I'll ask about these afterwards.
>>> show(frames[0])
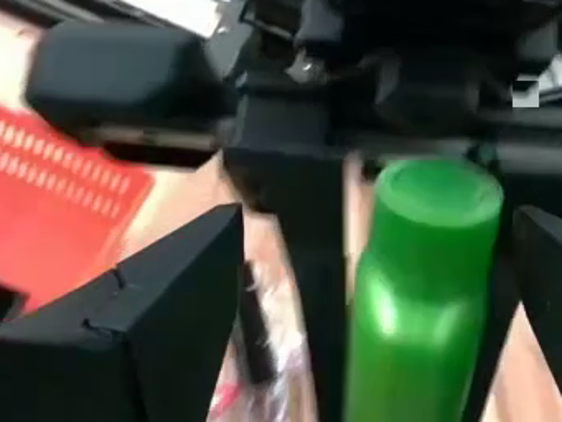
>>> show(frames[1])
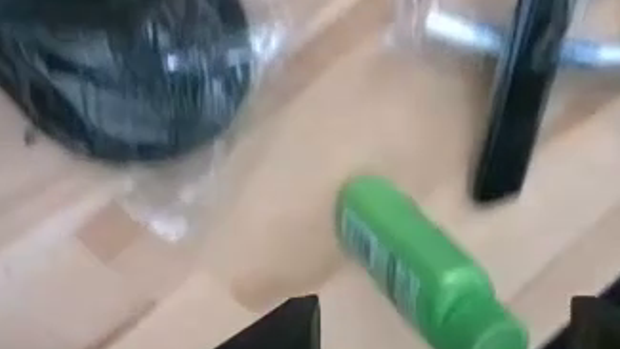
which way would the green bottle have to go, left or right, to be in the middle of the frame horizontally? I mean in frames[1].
left

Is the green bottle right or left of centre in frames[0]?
right

